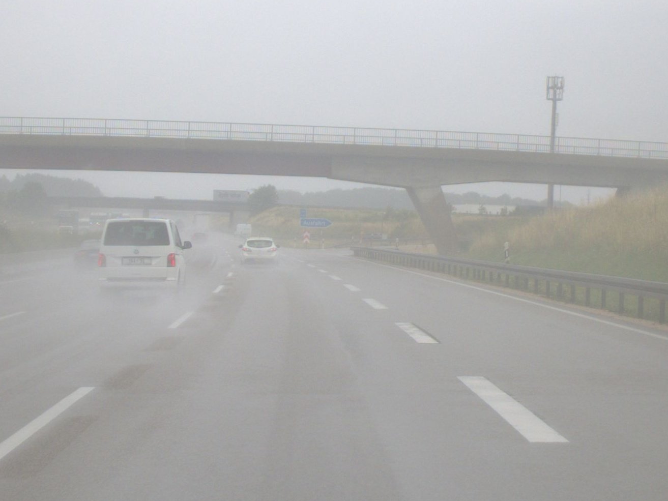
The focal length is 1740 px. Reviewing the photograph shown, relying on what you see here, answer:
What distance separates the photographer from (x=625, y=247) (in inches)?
2415

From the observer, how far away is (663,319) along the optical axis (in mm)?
33976

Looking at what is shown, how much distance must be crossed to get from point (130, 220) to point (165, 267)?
129cm

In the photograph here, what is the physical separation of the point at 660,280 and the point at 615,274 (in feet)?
21.6

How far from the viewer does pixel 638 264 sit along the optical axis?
2209 inches

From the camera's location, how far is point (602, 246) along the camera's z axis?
65.1 m

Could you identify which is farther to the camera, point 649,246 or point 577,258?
point 577,258

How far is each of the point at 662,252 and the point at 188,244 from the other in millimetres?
20422

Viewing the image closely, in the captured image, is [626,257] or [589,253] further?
[589,253]

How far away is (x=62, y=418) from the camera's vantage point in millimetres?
14504

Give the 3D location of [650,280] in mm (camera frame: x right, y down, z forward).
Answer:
(9452, 886, 51976)

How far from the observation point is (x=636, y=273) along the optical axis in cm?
5387

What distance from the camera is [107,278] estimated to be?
127ft

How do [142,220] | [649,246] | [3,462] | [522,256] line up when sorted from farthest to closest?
[649,246]
[522,256]
[142,220]
[3,462]

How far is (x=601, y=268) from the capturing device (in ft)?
198

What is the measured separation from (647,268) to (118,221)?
67.8 feet

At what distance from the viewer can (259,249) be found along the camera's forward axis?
7984 centimetres

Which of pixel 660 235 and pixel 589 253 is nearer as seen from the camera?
pixel 660 235

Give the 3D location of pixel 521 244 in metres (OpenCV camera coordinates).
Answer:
(5.63, -0.18, 52.50)

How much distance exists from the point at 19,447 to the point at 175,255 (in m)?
26.3

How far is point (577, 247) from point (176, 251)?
33.7 m

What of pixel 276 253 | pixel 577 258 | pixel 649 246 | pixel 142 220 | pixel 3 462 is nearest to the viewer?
pixel 3 462

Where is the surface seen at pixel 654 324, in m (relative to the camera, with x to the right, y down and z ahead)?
(5.69, 1.31, 30.97)
